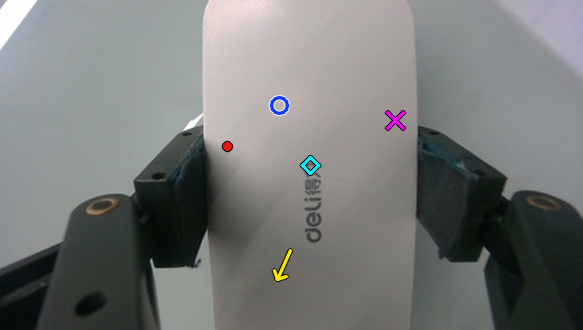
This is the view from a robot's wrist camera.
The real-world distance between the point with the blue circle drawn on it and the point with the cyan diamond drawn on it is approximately 2.2 centimeters.
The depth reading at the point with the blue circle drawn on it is 9.9 centimeters.
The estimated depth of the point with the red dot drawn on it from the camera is 9.9 centimeters.
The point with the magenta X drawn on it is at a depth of 9.9 centimeters.
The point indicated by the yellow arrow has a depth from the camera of 10.1 centimeters.
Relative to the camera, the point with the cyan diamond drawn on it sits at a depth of 9.9 centimeters.
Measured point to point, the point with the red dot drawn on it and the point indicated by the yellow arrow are 4.8 centimeters apart.
